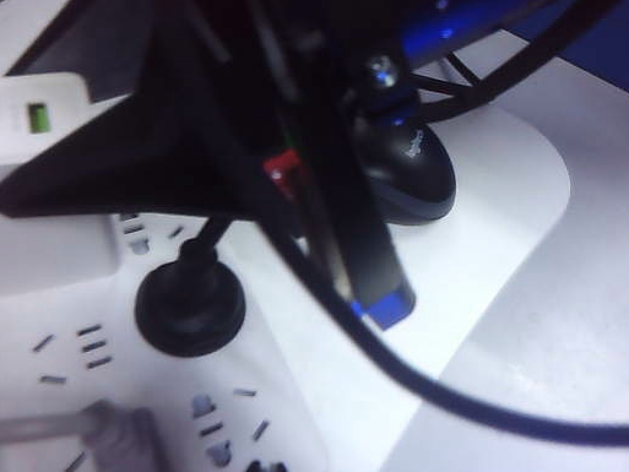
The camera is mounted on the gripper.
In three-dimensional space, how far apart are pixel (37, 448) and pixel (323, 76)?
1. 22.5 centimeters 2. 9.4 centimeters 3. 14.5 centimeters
3
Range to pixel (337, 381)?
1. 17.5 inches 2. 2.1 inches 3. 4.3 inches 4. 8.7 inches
4
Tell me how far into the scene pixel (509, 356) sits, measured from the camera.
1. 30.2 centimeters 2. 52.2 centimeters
1
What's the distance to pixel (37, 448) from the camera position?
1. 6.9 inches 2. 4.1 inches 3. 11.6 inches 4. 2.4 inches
1
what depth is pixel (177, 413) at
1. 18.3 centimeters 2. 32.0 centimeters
1
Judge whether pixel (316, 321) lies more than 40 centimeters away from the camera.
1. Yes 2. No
2
